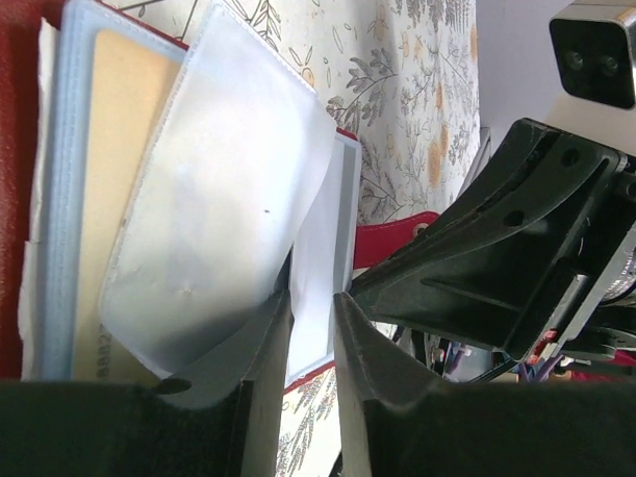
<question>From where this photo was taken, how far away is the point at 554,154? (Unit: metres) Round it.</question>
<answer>I'd estimate 0.19 m.</answer>
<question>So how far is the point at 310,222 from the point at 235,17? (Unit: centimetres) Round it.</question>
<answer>They're about 7 cm apart.</answer>
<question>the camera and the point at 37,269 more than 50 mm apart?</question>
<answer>yes</answer>
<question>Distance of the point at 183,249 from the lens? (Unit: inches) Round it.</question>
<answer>Depth: 4 in.</answer>
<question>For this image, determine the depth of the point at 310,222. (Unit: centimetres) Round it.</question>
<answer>16 cm, roughly.</answer>
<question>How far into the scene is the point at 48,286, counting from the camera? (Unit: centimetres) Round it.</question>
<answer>I'd say 8 cm.</answer>
